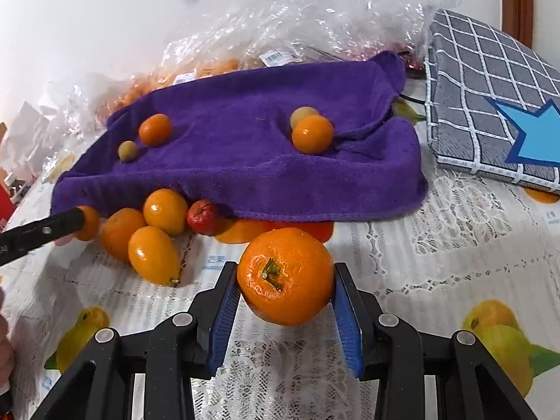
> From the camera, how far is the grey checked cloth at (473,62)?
Approximately 230 millimetres
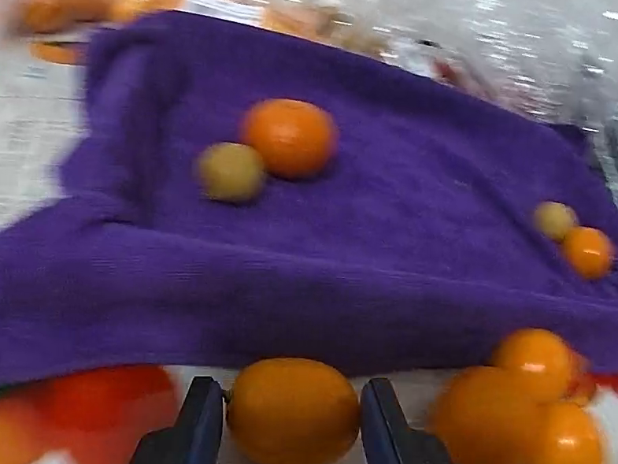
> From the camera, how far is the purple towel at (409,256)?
Approximately 219 millimetres
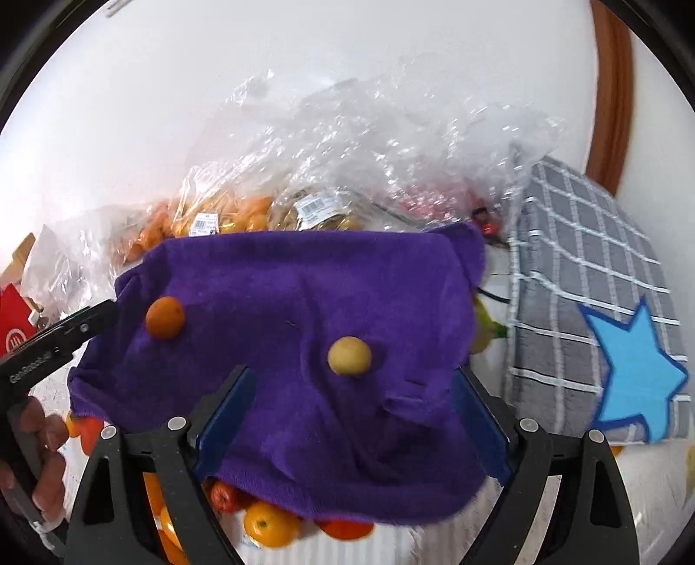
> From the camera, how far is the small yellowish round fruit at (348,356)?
Approximately 162 millimetres
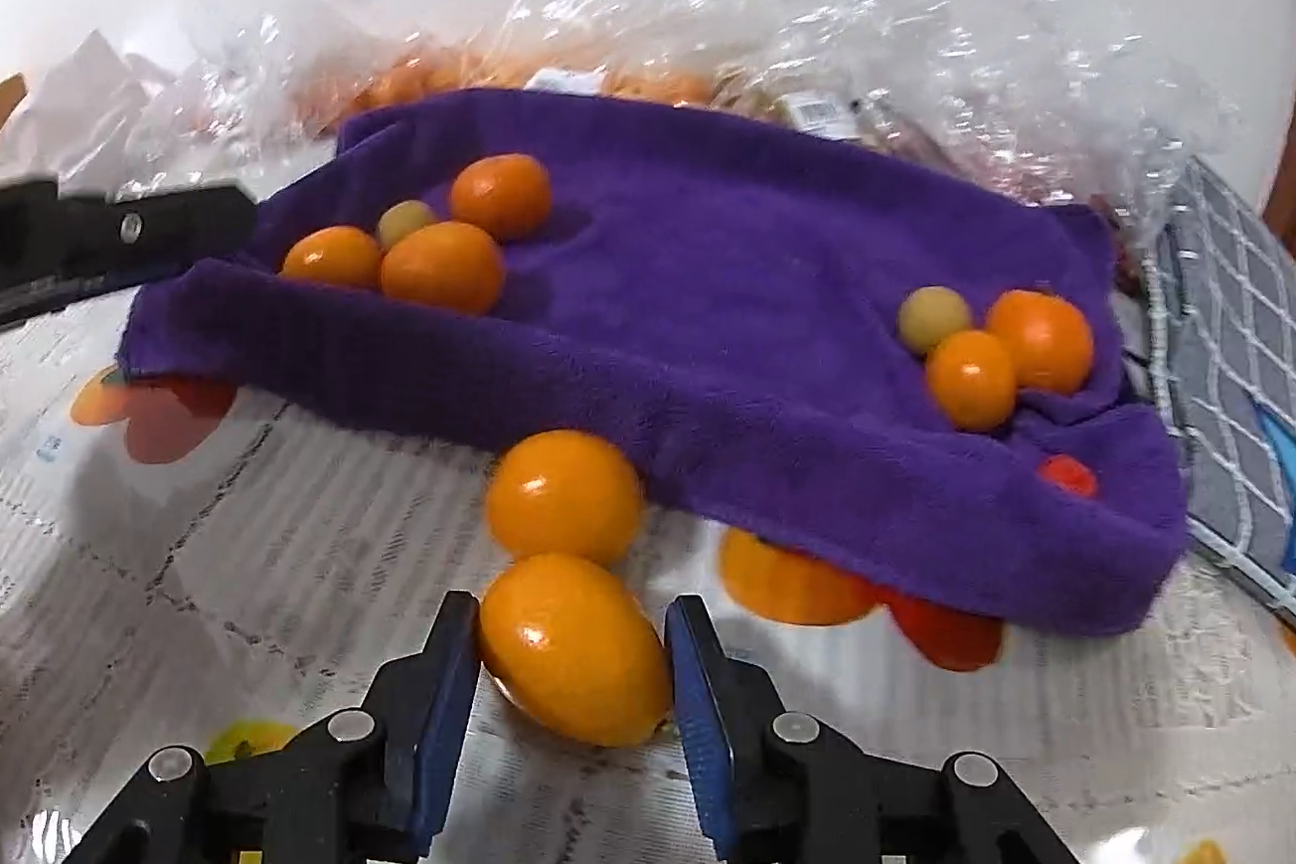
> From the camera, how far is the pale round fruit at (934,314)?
Approximately 175 millimetres
